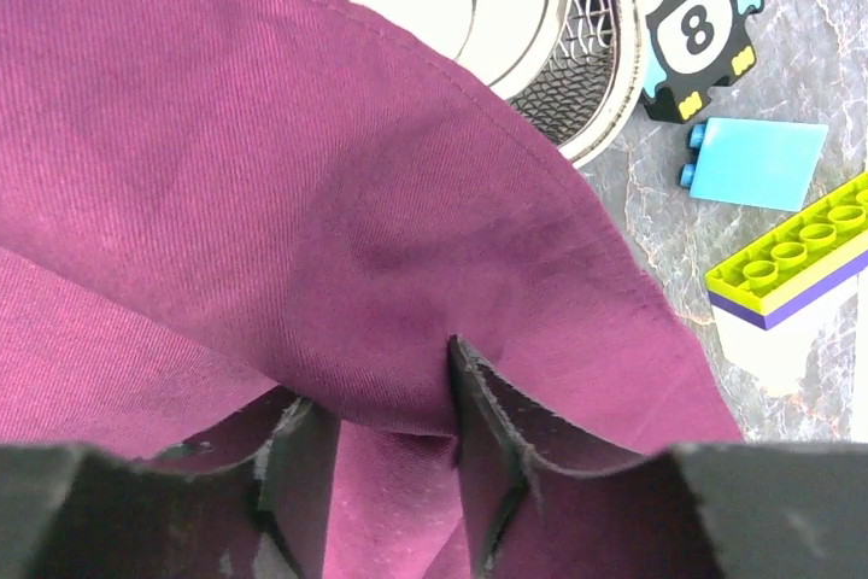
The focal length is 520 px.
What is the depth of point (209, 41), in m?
0.107
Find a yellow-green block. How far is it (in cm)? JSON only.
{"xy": [862, 211], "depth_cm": 23.5}
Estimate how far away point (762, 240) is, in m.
0.247
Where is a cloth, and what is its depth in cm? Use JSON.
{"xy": [227, 199], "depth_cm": 10.8}
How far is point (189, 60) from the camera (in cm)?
10.6
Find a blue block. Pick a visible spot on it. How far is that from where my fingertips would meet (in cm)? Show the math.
Where the fingertips would meet: at (394, 350), depth: about 15.0 cm
Blue block: at (752, 169), depth: about 20.1 cm
Forward = object depth - fingertip depth = 20.1 - 15.0 = 5.1 cm
Right of the fingertips: about 13.9 cm
Down from the fingertips: about -6.4 cm
Total distance = sqrt(forward^2 + right^2 + down^2) = sqrt(5.1^2 + 13.9^2 + (-6.4)^2) = 16.1 cm
